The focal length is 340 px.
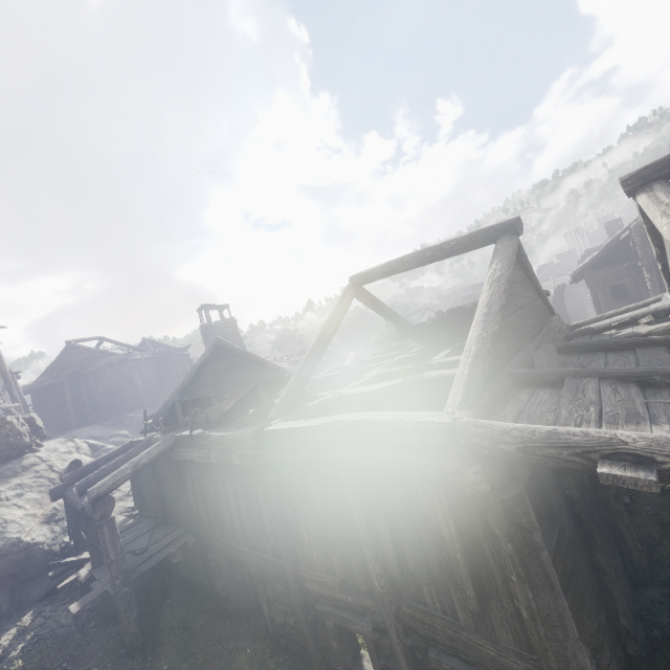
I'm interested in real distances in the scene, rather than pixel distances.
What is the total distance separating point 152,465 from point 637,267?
25744 millimetres

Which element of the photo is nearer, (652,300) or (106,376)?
(652,300)

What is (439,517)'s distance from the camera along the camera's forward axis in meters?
4.57

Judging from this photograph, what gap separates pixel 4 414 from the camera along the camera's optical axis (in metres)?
25.1

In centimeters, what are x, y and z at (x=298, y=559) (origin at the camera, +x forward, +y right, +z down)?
(691, -75, 463)

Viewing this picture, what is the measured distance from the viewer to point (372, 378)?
10.1 metres

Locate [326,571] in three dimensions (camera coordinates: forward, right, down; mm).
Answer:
(6457, -172, 4550)

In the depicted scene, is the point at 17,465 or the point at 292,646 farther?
the point at 17,465

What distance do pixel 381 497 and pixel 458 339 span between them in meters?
9.21

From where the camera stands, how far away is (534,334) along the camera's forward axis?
26.7 feet

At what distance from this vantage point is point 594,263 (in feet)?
65.2

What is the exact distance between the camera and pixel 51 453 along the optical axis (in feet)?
55.0

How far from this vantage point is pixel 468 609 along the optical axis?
14.9ft

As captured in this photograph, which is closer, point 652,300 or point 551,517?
point 551,517

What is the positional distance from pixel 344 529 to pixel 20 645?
474 inches

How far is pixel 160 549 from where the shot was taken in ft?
32.7

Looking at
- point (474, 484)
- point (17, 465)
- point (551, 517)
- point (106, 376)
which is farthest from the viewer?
point (106, 376)

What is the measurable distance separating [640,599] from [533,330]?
5699mm

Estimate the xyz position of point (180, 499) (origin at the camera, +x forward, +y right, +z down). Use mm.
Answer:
(10695, -4930, 5264)

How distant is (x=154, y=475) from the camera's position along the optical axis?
464 inches

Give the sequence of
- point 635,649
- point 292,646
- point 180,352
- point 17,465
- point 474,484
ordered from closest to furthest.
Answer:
point 474,484 < point 635,649 < point 292,646 < point 17,465 < point 180,352

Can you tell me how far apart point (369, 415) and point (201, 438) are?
19.2 feet

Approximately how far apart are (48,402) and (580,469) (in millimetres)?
42065
